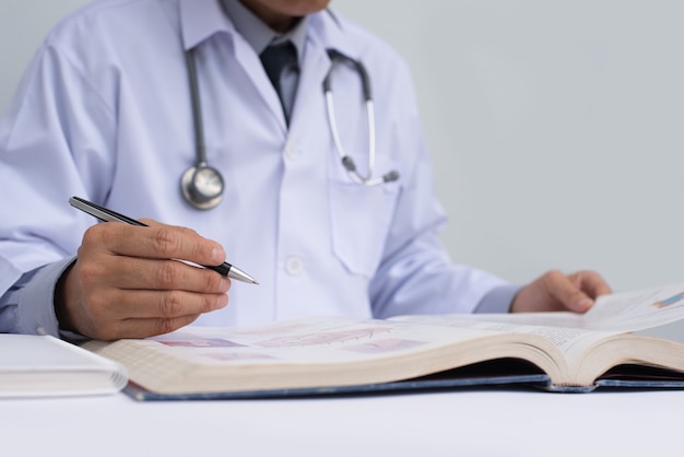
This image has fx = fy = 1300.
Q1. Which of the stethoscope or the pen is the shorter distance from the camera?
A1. the pen

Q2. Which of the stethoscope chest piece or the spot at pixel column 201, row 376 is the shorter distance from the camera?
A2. the spot at pixel column 201, row 376

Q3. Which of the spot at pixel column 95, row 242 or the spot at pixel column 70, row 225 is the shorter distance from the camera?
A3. the spot at pixel column 95, row 242

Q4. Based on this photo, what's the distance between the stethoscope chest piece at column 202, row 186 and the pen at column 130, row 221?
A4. 0.319 m

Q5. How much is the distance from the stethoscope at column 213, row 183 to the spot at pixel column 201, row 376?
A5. 0.529 m

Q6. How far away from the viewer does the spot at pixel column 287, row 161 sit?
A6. 1.284 m

